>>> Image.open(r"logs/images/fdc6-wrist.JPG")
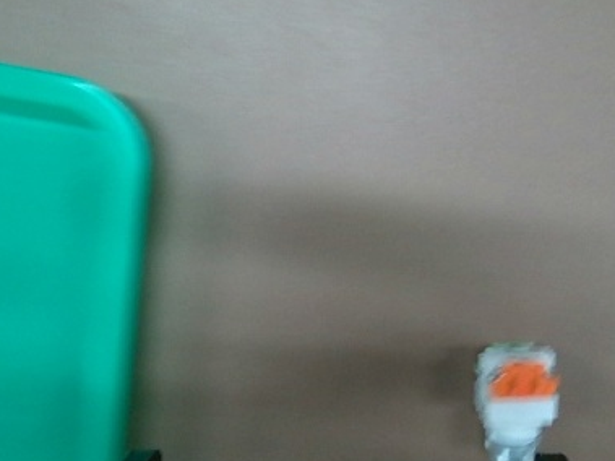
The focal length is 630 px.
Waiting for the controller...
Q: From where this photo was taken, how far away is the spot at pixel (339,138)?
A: 33.3cm
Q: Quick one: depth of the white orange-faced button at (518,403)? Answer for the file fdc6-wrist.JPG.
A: 33.9cm
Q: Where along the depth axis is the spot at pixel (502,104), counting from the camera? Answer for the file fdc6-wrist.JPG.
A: 32.4cm
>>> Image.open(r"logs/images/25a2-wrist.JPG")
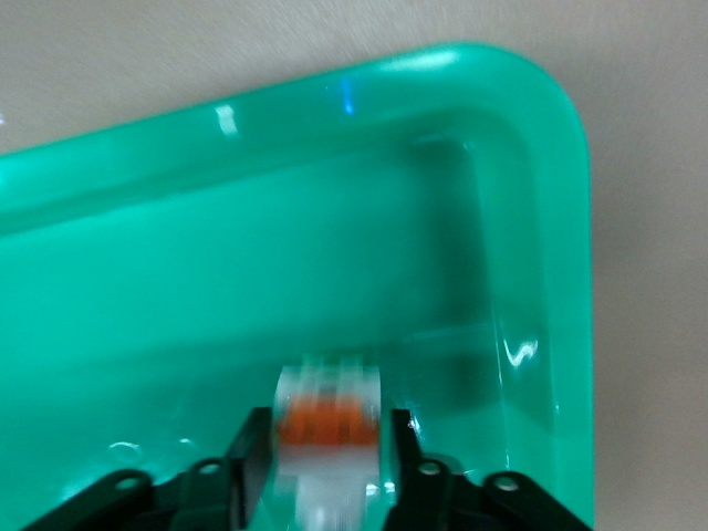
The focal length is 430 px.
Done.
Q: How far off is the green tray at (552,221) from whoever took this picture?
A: 14.0cm
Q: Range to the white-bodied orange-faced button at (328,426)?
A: 14.6cm
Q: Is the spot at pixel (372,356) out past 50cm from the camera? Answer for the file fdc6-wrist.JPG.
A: No
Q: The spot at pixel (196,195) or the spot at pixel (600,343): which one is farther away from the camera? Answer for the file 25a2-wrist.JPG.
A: The spot at pixel (600,343)
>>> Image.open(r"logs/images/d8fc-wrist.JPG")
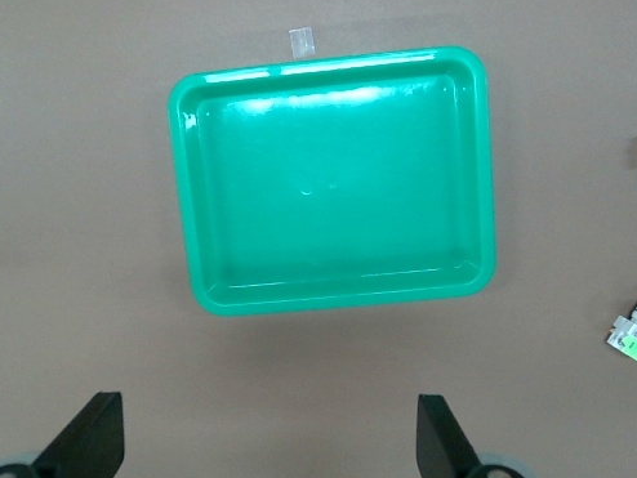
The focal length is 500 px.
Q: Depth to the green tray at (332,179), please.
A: 56.2cm
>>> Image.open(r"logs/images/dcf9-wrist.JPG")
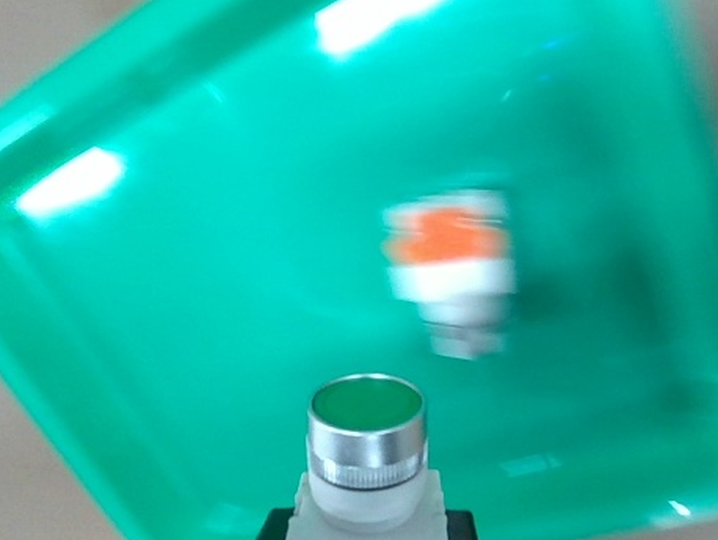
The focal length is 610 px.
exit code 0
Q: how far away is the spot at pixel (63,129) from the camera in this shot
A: 26.3cm
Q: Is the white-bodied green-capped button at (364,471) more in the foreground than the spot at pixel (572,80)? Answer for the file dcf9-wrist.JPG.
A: Yes
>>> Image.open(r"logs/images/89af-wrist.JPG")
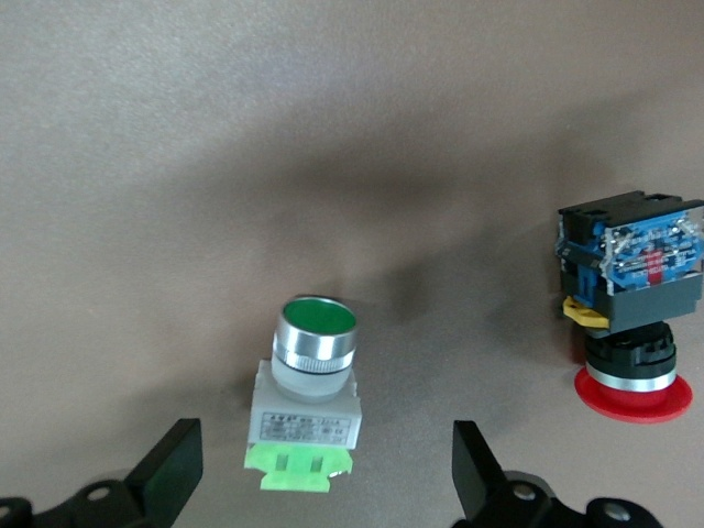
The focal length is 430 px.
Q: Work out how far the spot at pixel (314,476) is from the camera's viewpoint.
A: 14.1cm
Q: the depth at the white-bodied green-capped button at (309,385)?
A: 13.6cm
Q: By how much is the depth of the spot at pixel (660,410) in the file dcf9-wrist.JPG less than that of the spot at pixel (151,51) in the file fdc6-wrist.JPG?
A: 8.0cm
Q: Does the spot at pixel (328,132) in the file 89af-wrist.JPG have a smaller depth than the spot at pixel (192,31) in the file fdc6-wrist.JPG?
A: Yes
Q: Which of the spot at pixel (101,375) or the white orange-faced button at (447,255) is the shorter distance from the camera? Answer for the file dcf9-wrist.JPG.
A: The white orange-faced button at (447,255)
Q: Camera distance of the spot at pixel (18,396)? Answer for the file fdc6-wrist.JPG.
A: 37.0cm
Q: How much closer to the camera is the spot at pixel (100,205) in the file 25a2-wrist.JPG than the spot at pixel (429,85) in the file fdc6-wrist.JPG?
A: 17.8cm
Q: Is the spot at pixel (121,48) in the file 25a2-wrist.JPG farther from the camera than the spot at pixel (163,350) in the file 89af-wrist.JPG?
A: No
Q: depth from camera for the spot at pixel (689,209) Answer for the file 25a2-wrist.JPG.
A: 14.9cm
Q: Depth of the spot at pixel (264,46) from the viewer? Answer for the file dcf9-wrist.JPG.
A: 24.1cm
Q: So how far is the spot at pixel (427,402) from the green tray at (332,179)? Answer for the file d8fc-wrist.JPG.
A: 43.2cm
